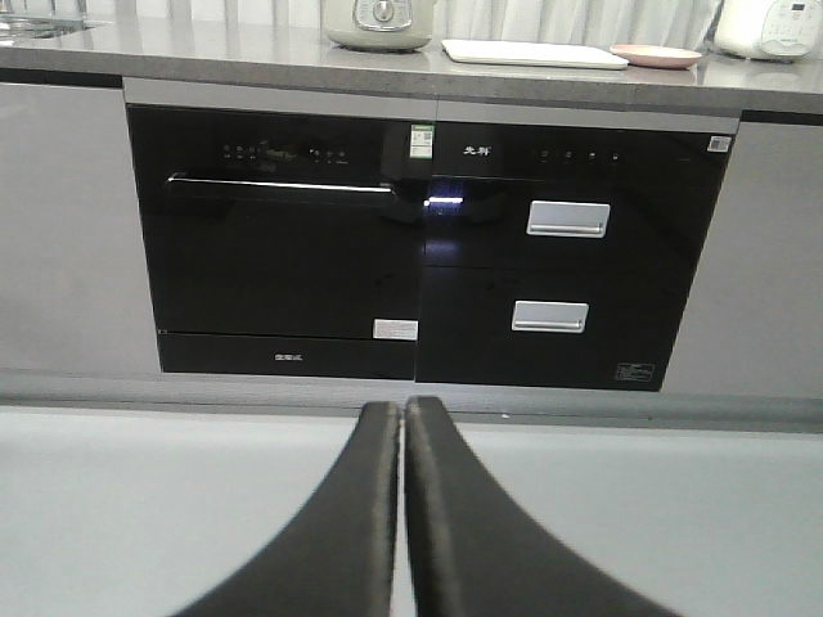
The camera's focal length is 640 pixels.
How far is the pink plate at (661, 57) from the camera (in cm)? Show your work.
Real span ≈ 17.8 cm
Endpoints: (611, 52), (696, 61)
Span in pixels = sqrt((696 - 611)^2 + (61 - 52)^2) = 85 px
Depth = focal length * real span / span in pixels = 640 * 17.8 / 85 = 134.0 cm
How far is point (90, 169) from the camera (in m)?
1.27
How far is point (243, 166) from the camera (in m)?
1.25
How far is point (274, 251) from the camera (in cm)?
135.5
